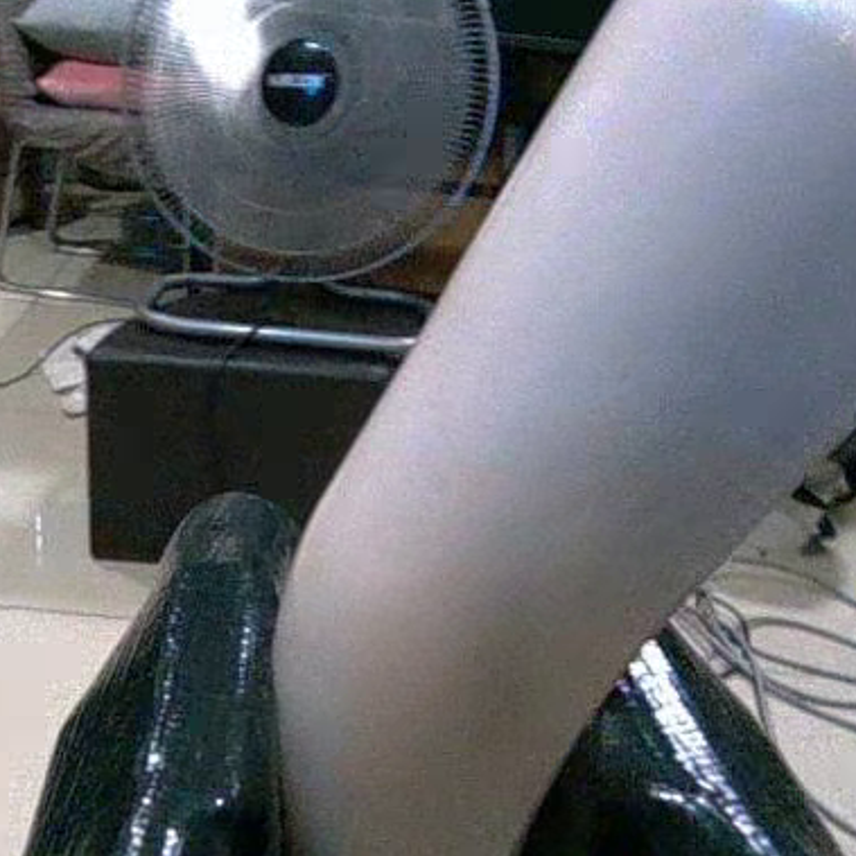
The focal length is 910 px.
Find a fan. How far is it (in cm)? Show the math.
Pixel: (310, 80)
Endpoints: (134, 136), (488, 136)
Size in pixels = 488 − 134 = 354 px
True size ≈ 40.0 cm
Depth = focal length × true size / size in pixels = 910 × 40.0 / 354 = 102.8 cm
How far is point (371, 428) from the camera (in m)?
0.063
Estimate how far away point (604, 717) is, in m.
0.061
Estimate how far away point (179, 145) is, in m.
1.028
